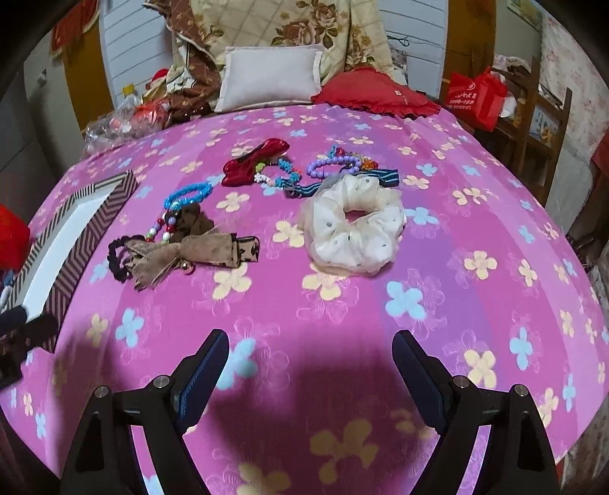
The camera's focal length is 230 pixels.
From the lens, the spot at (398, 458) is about 10.9cm away.
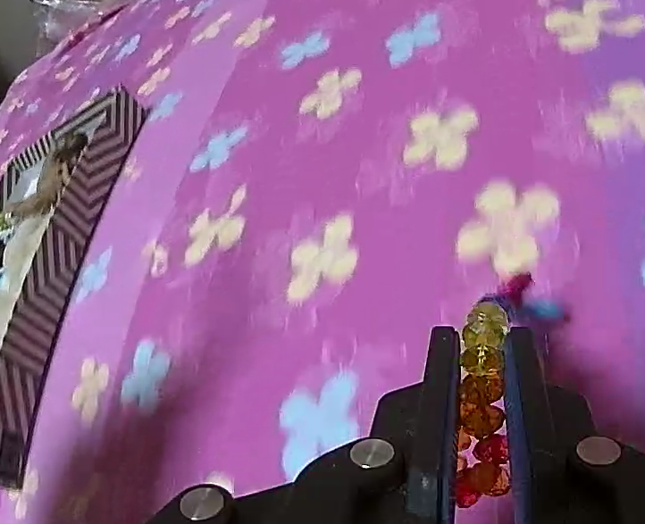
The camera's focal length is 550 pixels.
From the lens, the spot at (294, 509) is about 7.3cm away.
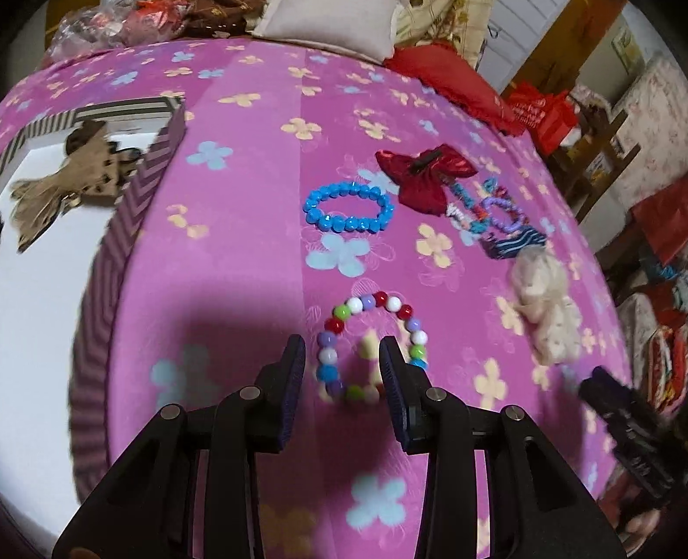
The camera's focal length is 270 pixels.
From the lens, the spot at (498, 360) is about 18.0cm away.
